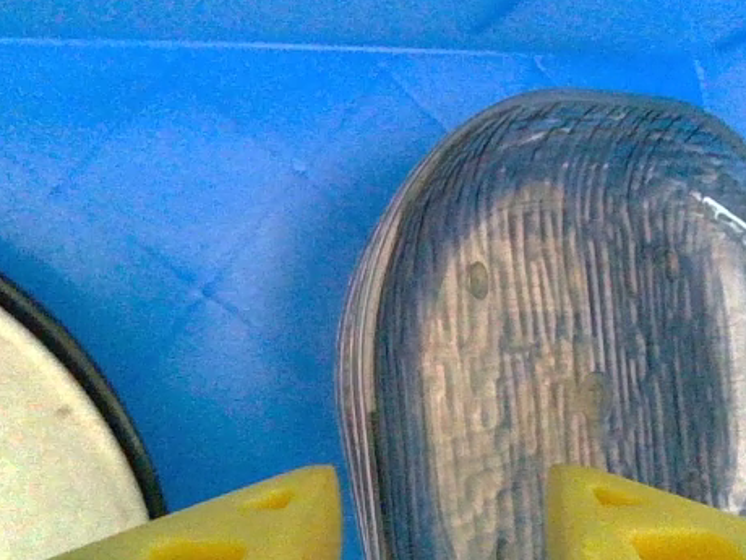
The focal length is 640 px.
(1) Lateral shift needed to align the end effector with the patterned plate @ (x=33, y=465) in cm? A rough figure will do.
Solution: 7 cm to the left.
